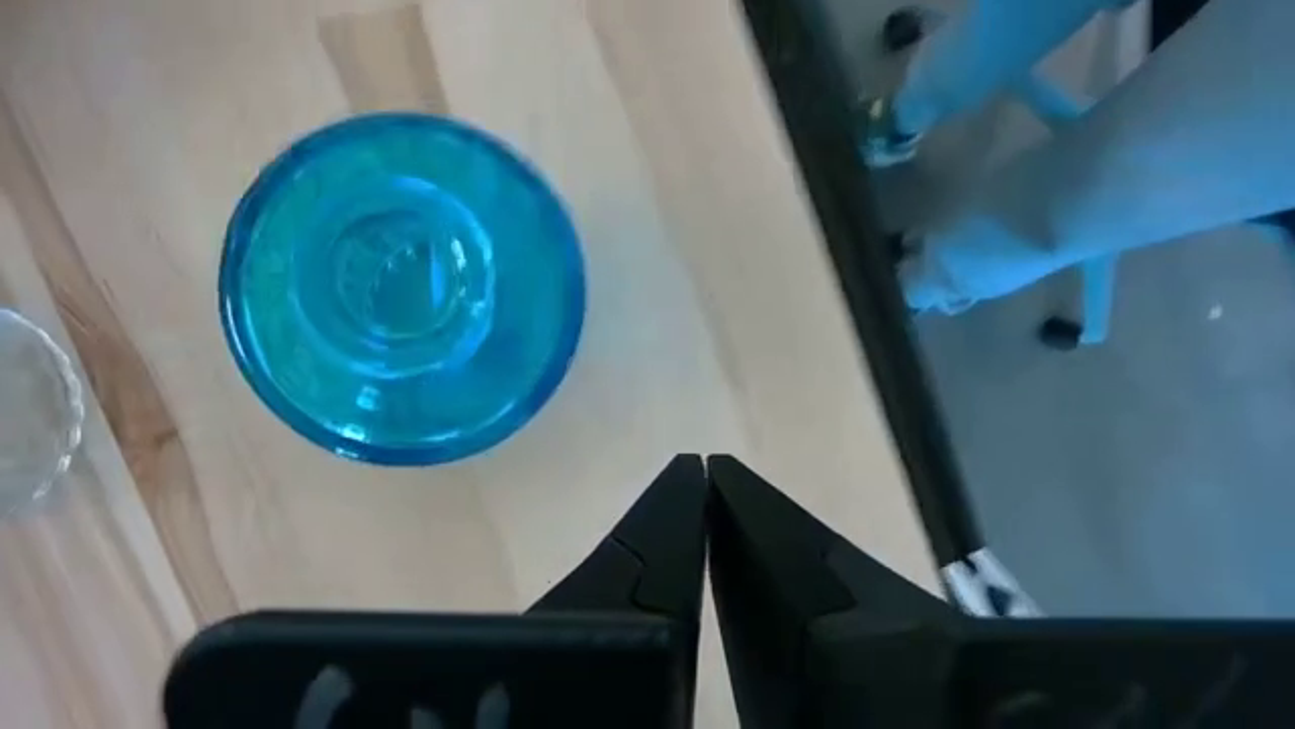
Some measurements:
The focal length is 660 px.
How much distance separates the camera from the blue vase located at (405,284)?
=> Around 5.0in.
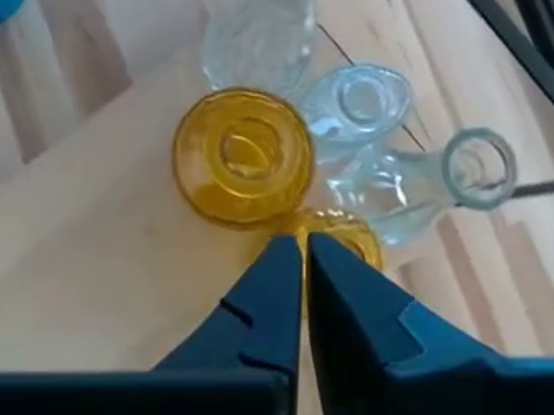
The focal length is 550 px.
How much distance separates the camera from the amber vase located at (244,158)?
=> Around 10.1in.
